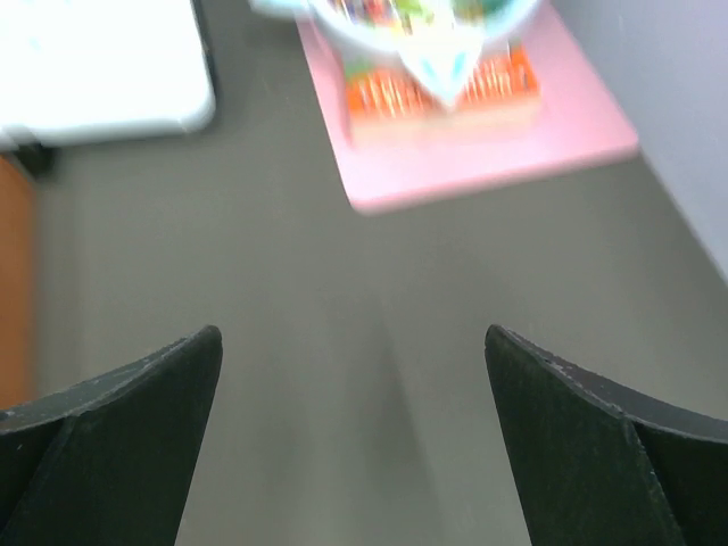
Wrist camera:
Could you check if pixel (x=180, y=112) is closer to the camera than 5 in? No
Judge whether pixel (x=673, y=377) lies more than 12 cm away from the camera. Yes
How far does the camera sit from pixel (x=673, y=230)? It's roughly 28.5 cm from the lens.
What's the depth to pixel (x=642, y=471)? 6.8 cm.
